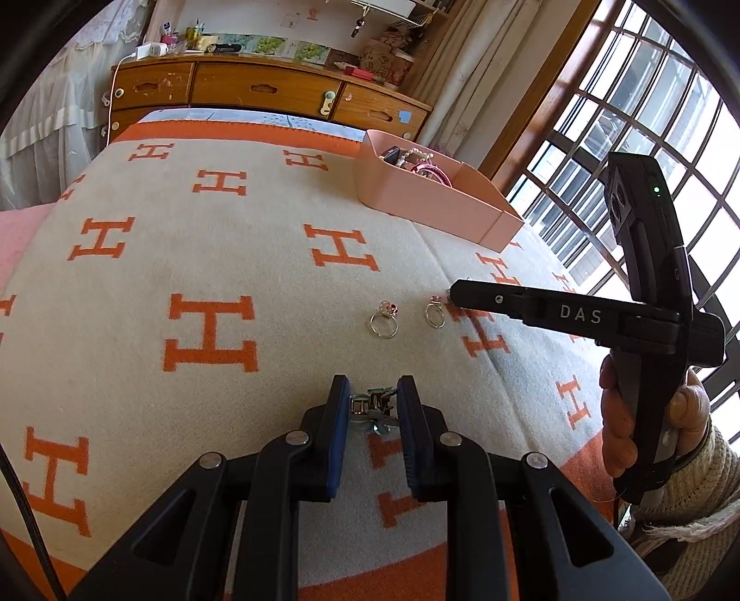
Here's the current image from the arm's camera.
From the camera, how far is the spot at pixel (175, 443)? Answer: 8.5 centimetres
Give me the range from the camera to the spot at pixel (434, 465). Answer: 7.0 centimetres
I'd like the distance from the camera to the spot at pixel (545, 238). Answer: 74.1 centimetres
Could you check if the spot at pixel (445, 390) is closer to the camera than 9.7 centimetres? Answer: No
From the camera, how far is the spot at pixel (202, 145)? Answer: 22.7 centimetres
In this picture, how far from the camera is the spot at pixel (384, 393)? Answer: 12.5 centimetres
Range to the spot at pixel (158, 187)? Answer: 16.5 centimetres
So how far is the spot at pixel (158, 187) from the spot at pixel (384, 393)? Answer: 22.6 centimetres
